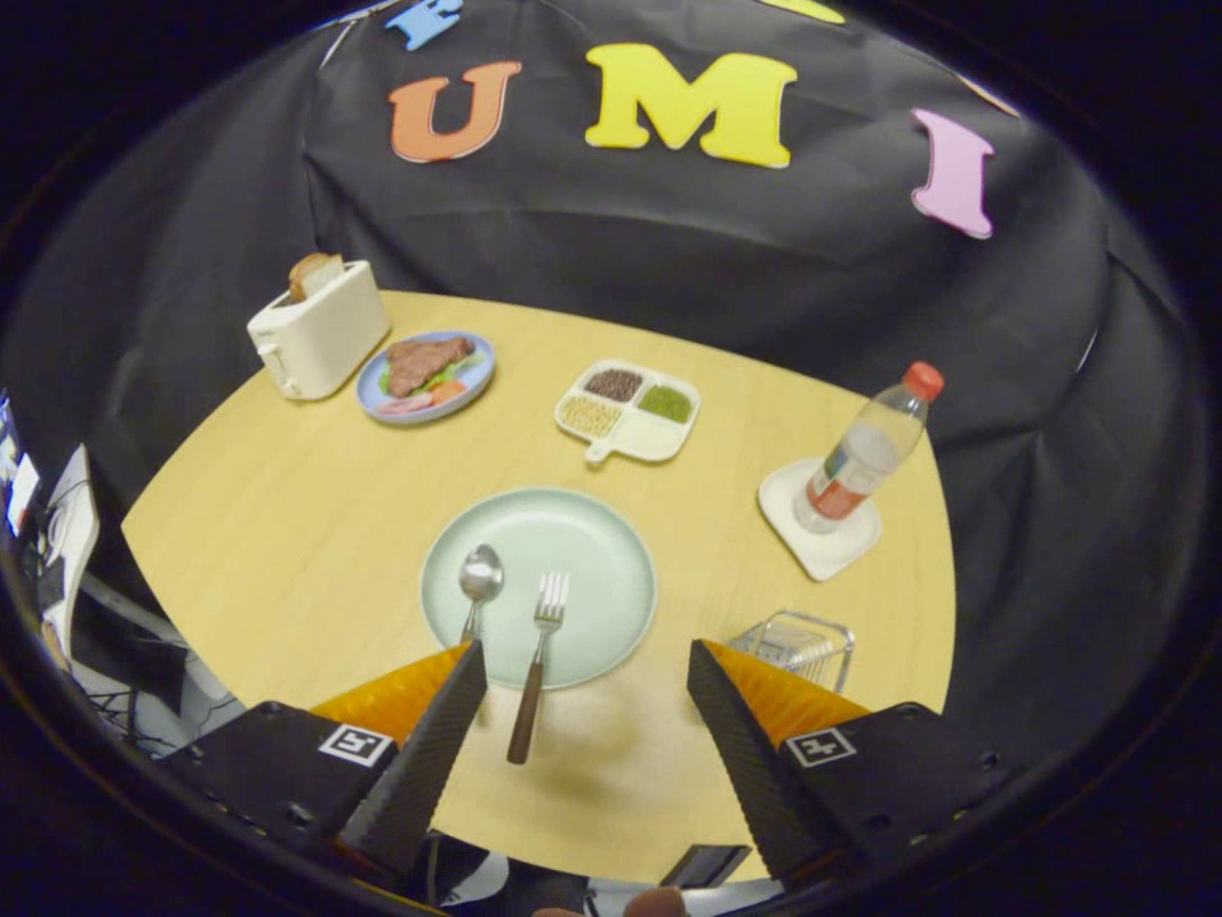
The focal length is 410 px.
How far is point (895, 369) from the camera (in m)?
0.622
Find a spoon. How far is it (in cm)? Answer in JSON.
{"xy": [477, 578], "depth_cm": 33.0}
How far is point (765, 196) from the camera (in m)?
0.479
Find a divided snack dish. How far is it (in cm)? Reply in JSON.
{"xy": [629, 409], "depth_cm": 49.5}
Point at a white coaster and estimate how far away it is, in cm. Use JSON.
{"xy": [820, 525], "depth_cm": 38.1}
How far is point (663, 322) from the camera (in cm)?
72.5
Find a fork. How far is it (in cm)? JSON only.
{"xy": [539, 655], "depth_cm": 28.6}
